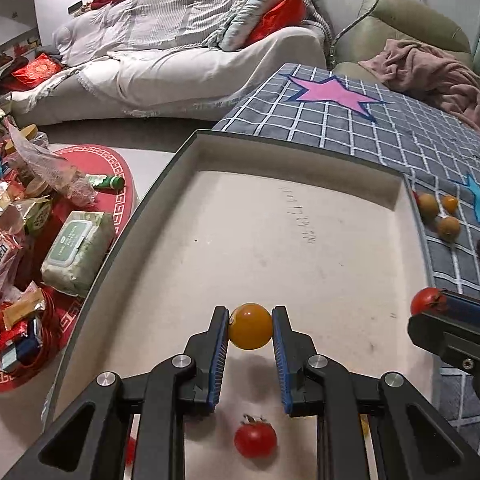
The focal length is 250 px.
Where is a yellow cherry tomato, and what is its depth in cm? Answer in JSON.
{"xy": [250, 326], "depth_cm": 11.1}
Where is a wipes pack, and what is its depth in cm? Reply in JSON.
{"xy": [79, 247], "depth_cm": 34.7}
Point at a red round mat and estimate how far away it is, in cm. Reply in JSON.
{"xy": [102, 163], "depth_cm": 57.3}
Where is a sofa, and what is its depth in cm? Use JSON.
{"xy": [167, 54], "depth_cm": 90.8}
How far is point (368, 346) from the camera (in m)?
0.145
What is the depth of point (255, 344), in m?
0.112
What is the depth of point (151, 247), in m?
0.180
